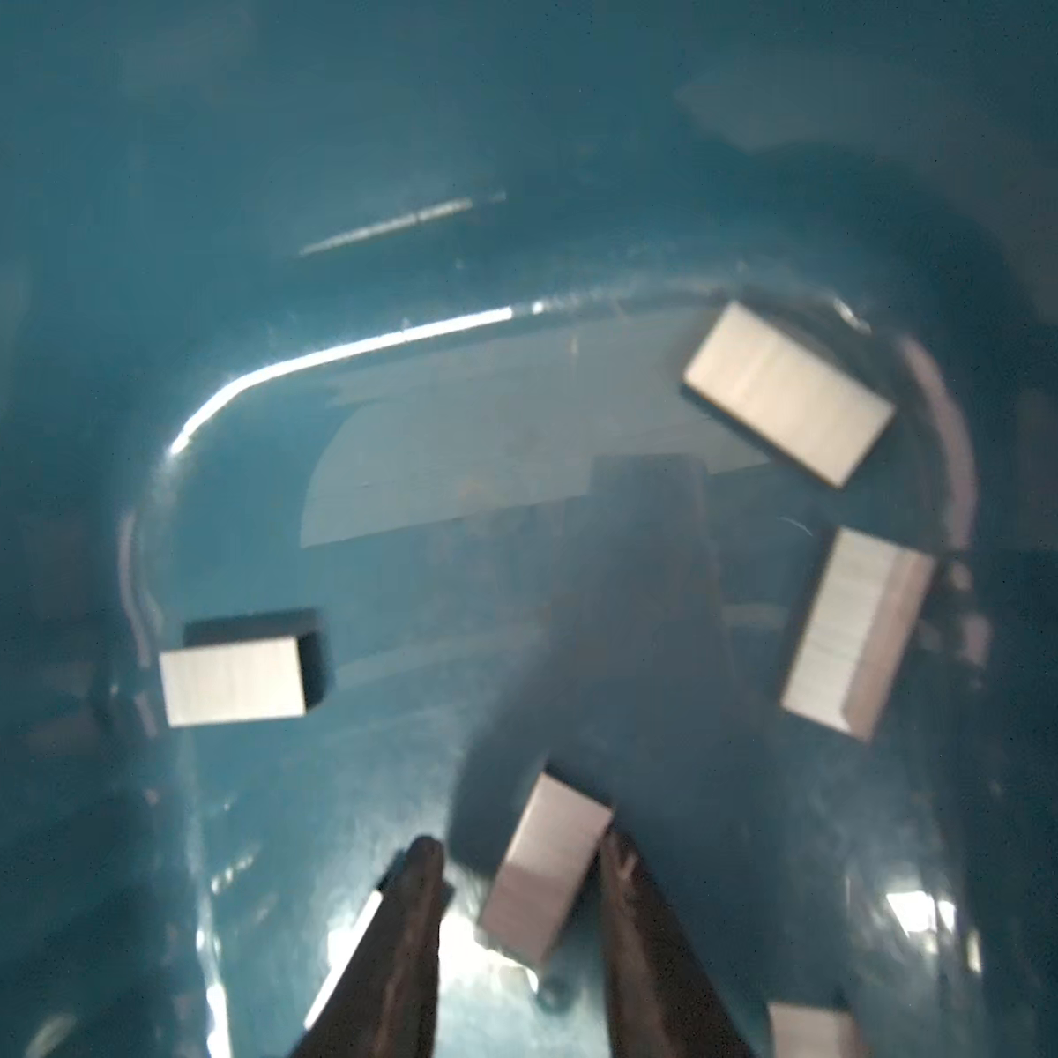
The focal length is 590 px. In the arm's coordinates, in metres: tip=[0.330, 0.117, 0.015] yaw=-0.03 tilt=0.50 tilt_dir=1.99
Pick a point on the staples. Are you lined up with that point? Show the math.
Staples: at (547, 870)
Where the gripper would land: (513, 863)
Error right in the image ≈ 0.005 m
Error up in the image ≈ -0.001 m
Image right, in the arm's axes = (cos(yaw), sin(yaw)) = (cos(-0.03), sin(-0.03)) = (1.000, -0.030)
Image up, in the arm's axes = (-sin(yaw), cos(yaw)) = (0.030, 1.000)
Move = error right × image right + error up × image up = 0.005 × (1.000, -0.030) + (-0.001) × (0.030, 1.000) = (0.005, -0.001) m
New position = tip + move = (0.330, 0.117) + (0.005, -0.001) = (0.335, 0.116) m
Length of the move = √(0.005² + (-0.001)²) = 0.005 m
Lined up (within 0.02 m)? 0.005 < 0.02, so yes
